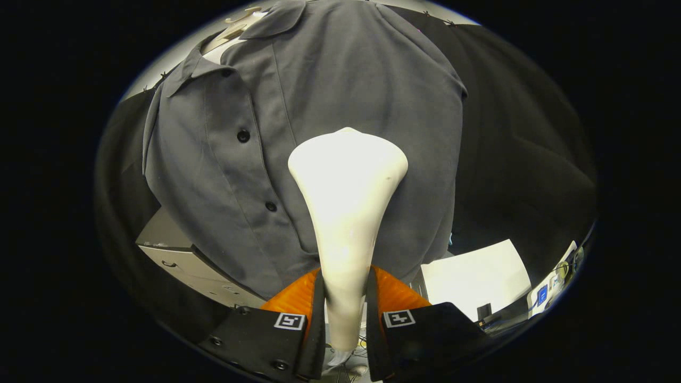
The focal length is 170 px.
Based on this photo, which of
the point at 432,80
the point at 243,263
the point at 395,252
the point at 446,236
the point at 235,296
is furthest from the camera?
the point at 235,296

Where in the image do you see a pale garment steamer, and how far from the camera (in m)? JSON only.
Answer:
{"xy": [347, 213], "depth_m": 0.119}

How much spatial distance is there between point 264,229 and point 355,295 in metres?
0.165

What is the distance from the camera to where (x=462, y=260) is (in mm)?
597

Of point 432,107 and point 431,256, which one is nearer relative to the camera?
point 432,107

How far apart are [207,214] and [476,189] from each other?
124.7cm

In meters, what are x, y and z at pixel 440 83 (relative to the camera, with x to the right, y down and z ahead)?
(0.085, -0.117, 0.102)

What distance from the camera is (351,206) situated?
11.9 cm

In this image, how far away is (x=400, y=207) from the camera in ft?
0.626

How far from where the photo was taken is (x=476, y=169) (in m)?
0.796

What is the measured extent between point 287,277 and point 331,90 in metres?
0.332

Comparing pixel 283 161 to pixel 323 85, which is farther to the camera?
pixel 283 161

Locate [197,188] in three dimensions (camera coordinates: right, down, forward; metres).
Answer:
(-0.211, -0.018, 0.182)

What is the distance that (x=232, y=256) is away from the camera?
25.2 centimetres

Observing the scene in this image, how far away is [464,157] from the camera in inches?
30.31

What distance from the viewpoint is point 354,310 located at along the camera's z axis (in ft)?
0.361

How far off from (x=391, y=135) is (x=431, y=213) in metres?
0.109

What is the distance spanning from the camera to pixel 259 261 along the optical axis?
0.849 feet

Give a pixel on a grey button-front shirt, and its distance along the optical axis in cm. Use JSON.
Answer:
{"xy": [340, 96], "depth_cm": 13.3}
